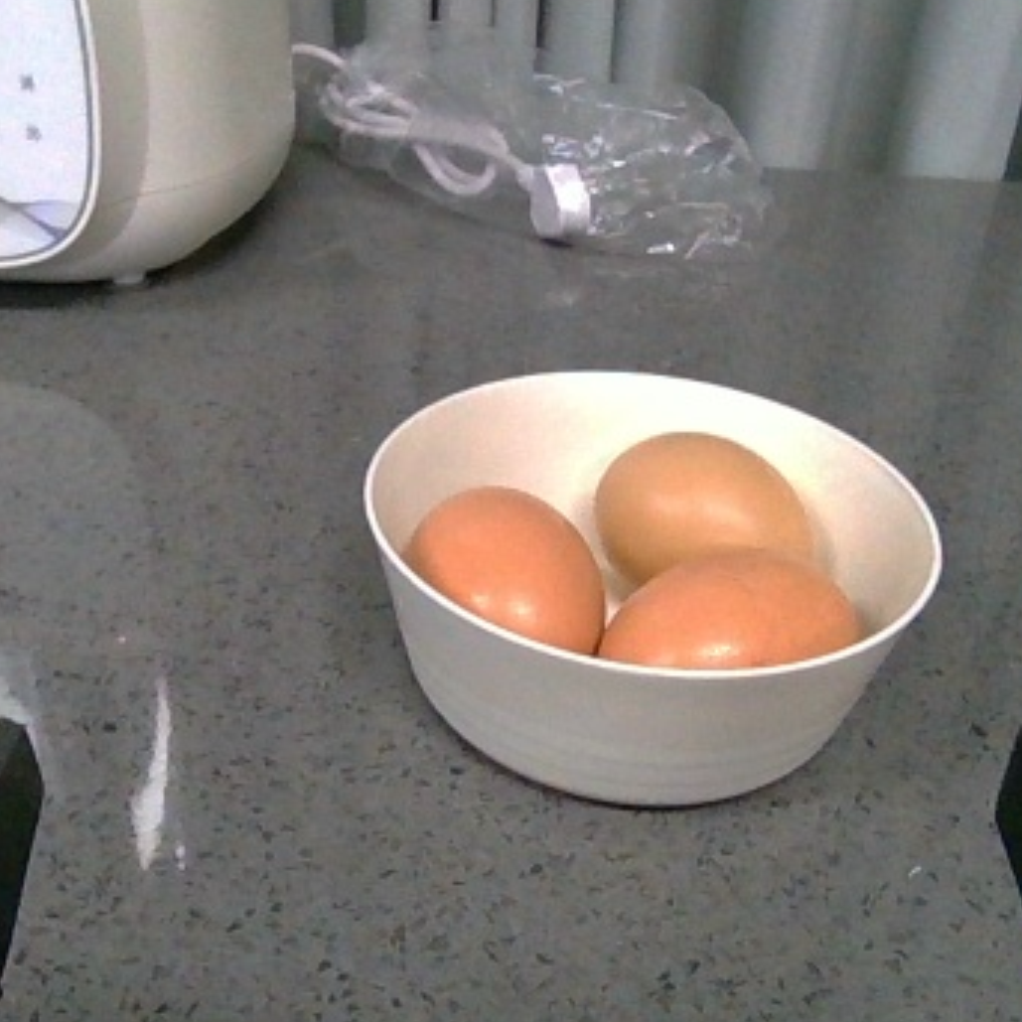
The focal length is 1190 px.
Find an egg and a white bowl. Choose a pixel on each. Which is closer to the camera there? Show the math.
Egg: at (496, 549), depth: about 24.6 cm
White bowl: at (594, 728), depth: about 21.6 cm
Comparison: 21.6 < 24.6
Closer to the camera: white bowl
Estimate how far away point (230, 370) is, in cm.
40.7
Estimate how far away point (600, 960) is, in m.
0.21
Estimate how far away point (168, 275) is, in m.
0.48
